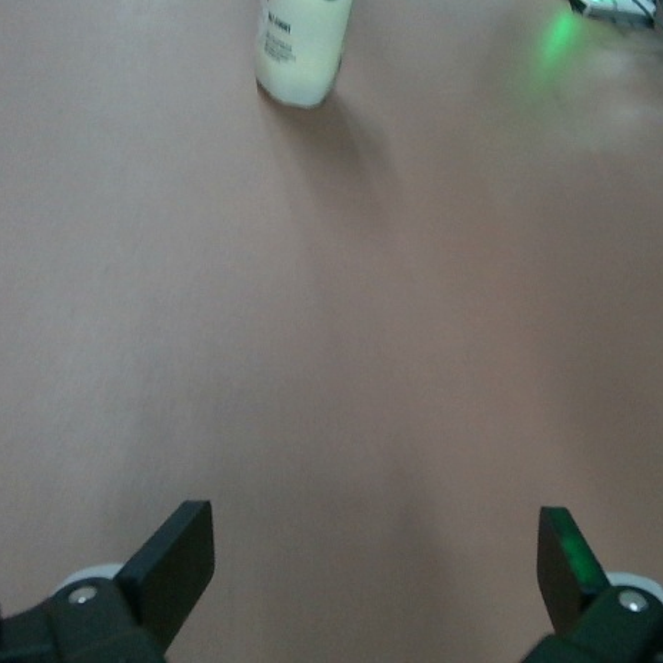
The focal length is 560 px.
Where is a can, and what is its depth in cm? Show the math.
Position in the image: (299, 42)
Edge pixels: (257, 28), (342, 45)
Size in the image = √((342 - 257)² + (45 - 28)²) = 87 px
Physical size ≈ 7.0 cm
Distance from the camera = focal length · physical size / size in the image = 560 · 7.0 / 87 = 45.1 cm
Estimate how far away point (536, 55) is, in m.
0.71
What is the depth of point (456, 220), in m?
0.48
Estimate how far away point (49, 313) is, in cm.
32.3
